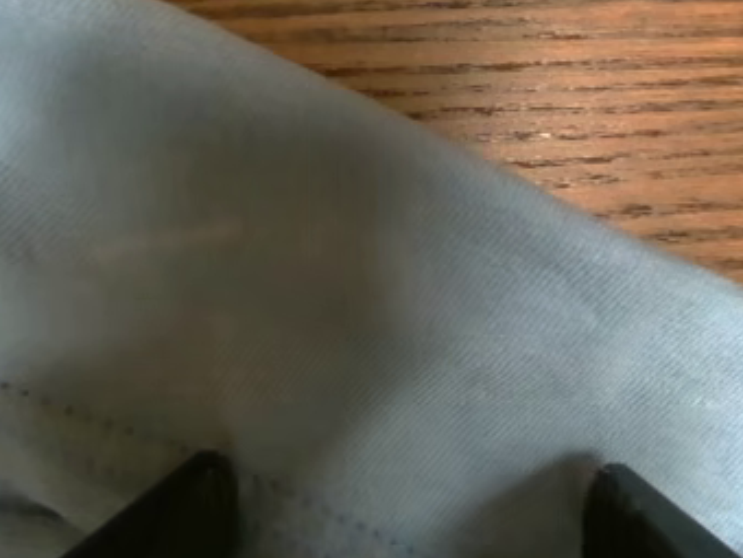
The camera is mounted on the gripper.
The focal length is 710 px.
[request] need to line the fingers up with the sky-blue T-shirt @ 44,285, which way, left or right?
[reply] Left.
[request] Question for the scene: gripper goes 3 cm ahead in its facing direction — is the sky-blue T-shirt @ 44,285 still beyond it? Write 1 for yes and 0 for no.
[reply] 0
